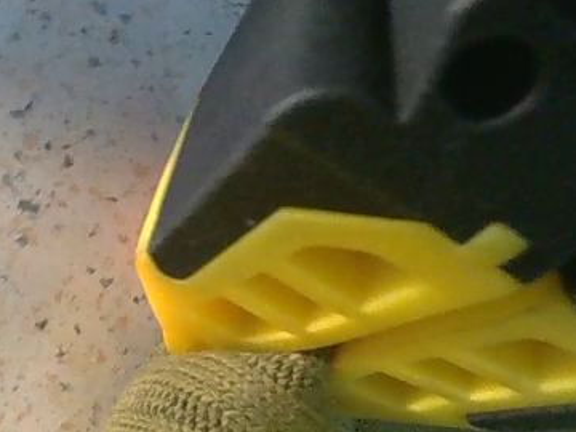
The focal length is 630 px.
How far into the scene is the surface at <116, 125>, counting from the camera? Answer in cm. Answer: 13.4 cm.
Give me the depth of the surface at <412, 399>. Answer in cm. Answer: 8.8 cm.
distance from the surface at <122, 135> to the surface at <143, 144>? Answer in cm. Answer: 0.5 cm.
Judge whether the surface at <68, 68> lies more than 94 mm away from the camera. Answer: Yes.
